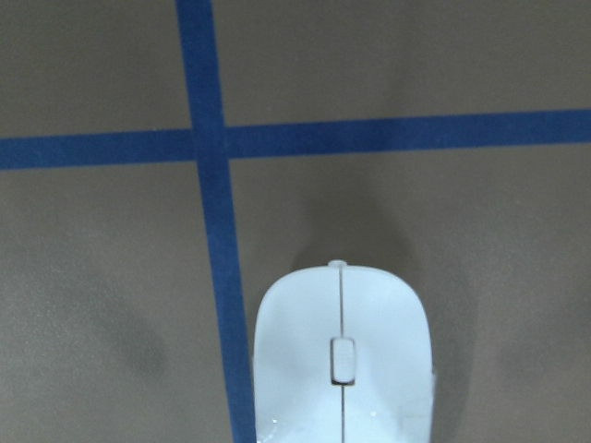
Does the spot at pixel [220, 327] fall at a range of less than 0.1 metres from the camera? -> No.
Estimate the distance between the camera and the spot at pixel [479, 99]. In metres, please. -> In this image, the depth of the spot at pixel [479, 99] is roughly 0.126 metres.
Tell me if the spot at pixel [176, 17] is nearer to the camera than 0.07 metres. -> No.
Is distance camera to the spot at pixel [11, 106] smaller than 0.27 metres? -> Yes.
